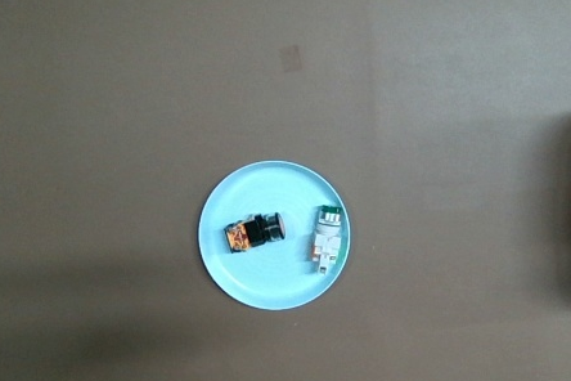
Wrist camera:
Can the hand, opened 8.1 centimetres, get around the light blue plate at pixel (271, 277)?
Nope.
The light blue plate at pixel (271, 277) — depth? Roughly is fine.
The camera is 0.63 metres from the light blue plate at pixel (271, 277).
